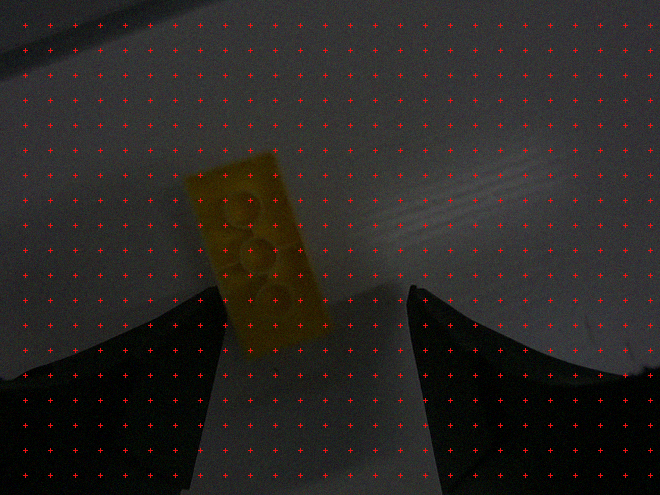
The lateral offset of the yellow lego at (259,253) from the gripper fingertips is two centimetres left.
